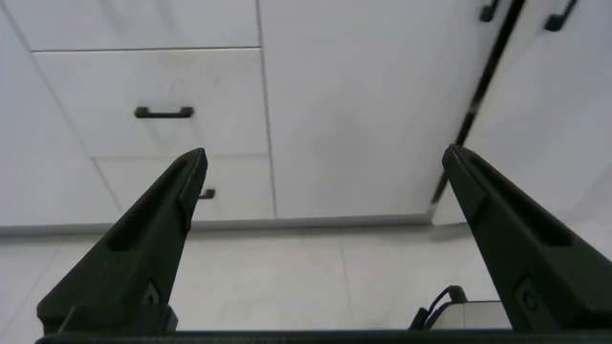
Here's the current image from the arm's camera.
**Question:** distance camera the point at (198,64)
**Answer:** About 0.520 m.

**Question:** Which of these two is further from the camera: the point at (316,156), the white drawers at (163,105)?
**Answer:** The point at (316,156).

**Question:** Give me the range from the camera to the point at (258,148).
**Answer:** About 0.638 m.

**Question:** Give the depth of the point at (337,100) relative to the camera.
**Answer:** About 0.578 m.

